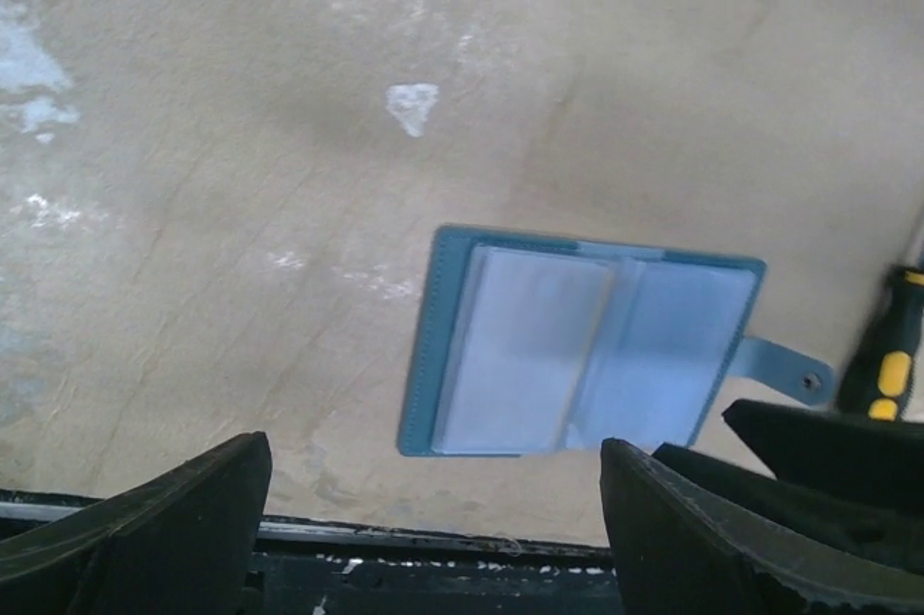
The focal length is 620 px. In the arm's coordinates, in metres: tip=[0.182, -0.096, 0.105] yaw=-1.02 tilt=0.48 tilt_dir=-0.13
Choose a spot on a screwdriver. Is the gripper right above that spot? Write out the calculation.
Screwdriver: at (877, 378)
Going straight down, the gripper lands at: (361, 298)
Offset right in the image ≈ 0.264 m
Offset up in the image ≈ -0.068 m
Image right, in the arm's axes = (cos(yaw), sin(yaw)) = (cos(-1.02), sin(-1.02)) = (0.523, -0.852)
Image up, in the arm's axes = (-sin(yaw), cos(yaw)) = (0.852, 0.523)
Move = offset right · image right + offset up · image up = 0.264 · (0.523, -0.852) + (-0.068) · (0.852, 0.523) = (0.080, -0.260) m
Target = tip + move = (0.182, -0.096) + (0.080, -0.260) = (0.262, -0.356) m
Length of the move = √(0.080² + (-0.260)²) = 0.272 m
Lined up (within 0.02 m)? 0.272 ≥ 0.02, so no
